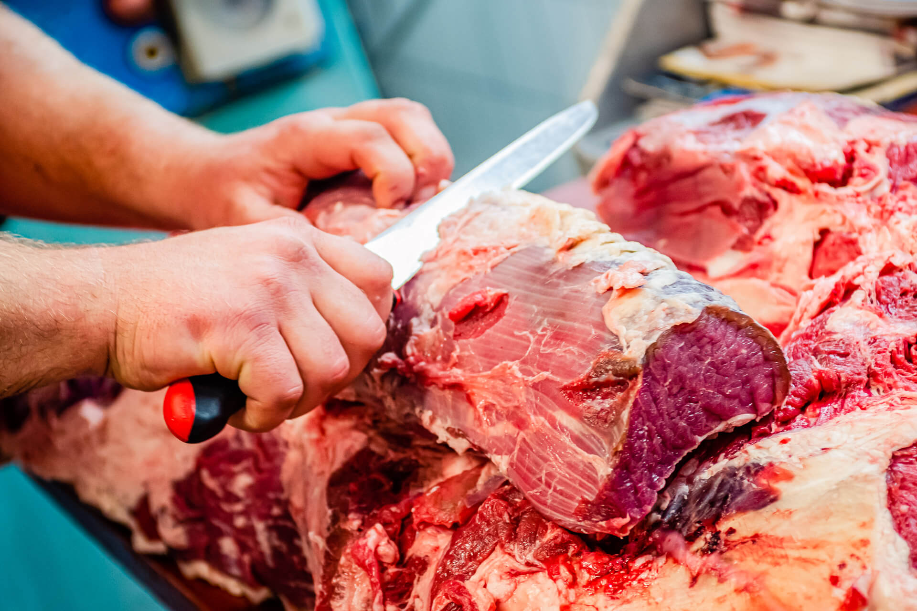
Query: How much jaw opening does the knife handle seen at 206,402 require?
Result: Approximately 1.4 in
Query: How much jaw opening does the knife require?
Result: Approximately 1.5 in
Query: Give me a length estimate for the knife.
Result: Approximately 15.6 in
